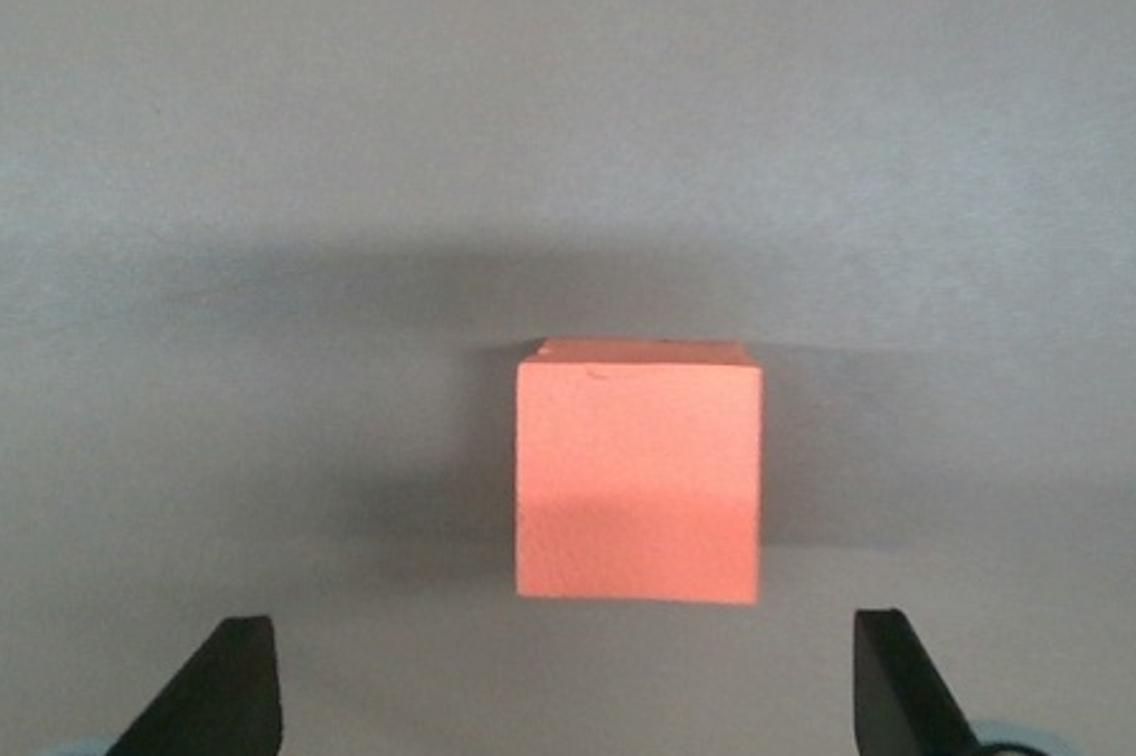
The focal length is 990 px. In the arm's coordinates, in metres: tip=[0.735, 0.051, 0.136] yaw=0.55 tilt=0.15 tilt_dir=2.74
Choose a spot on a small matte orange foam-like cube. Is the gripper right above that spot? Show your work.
Small matte orange foam-like cube: at (640, 432)
Where the gripper would land: (614, 521)
Error right in the image ≈ 0.007 m
Error up in the image ≈ 0.021 m
Image right, in the arm's axes = (cos(yaw), sin(yaw)) = (cos(0.55), sin(0.55)) = (0.853, 0.523)
Image up, in the arm's axes = (-sin(yaw), cos(yaw)) = (-0.523, 0.853)
Move = error right × image right + error up × image up = 0.007 × (0.853, 0.523) + 0.021 × (-0.523, 0.853) = (-0.005, 0.022) m
Target = tip + move = (0.735, 0.051) + (-0.005, 0.022) = (0.730, 0.073) m
Distance to move = √((-0.005)² + 0.022²) = 0.023 m
Lined up (within 0.02 m)? 0.023 ≥ 0.02, so no
